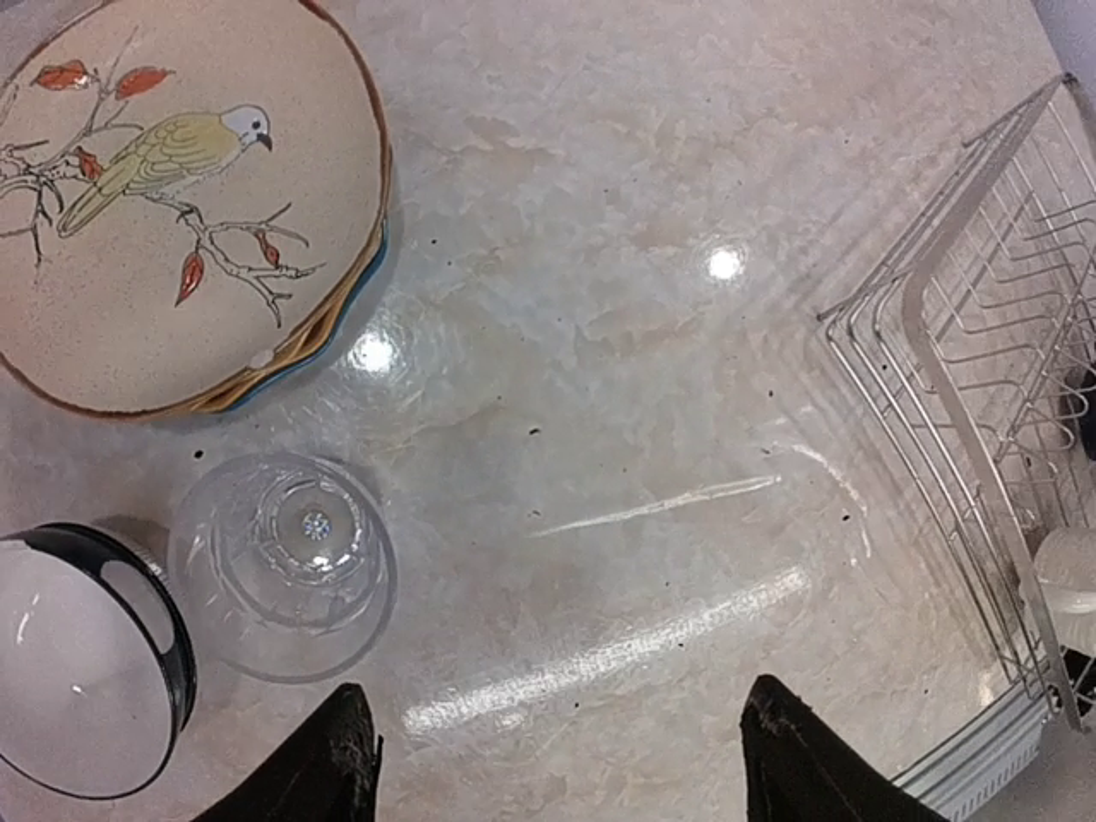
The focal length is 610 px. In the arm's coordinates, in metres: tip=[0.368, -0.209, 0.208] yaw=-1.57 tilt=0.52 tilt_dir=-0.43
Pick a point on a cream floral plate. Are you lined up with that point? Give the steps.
Cream floral plate: at (196, 158)
Spot straight below the gripper: (458, 522)
Error right in the picture ≈ -0.117 m
Error up in the picture ≈ 0.161 m
Picture right, in the arm's axes = (cos(yaw), sin(yaw)) = (cos(-1.57), sin(-1.57)) = (0.001, -1.000)
Picture up, in the arm's axes = (-sin(yaw), cos(yaw)) = (1.000, 0.001)
Move = error right × picture right + error up × picture up = -0.117 × (0.001, -1.000) + 0.161 × (1.000, 0.001) = (0.161, 0.117) m
Target = tip + move = (0.368, -0.209) + (0.161, 0.117) = (0.529, -0.092) m
Length of the move = √(0.161² + 0.117²) = 0.199 m
Lined up (within 0.02 m)? 0.199 ≥ 0.02, so no
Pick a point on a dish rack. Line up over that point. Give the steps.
Dish rack: at (964, 341)
Spot straight below the gripper: (458, 522)
Error right in the picture ≈ 0.355 m
Error up in the picture ≈ 0.098 m
Picture right, in the arm's axes = (cos(yaw), sin(yaw)) = (cos(-1.57), sin(-1.57)) = (0.001, -1.000)
Picture up, in the arm's axes = (-sin(yaw), cos(yaw)) = (1.000, 0.001)
Move = error right × picture right + error up × picture up = 0.355 × (0.001, -1.000) + 0.098 × (1.000, 0.001) = (0.098, -0.355) m
Target = tip + move = (0.368, -0.209) + (0.098, -0.355) = (0.466, -0.564) m
Length of the move = √(0.098² + (-0.355)²) = 0.368 m
Lined up to begin with (within 0.02 m)? 0.368 ≥ 0.02, so no
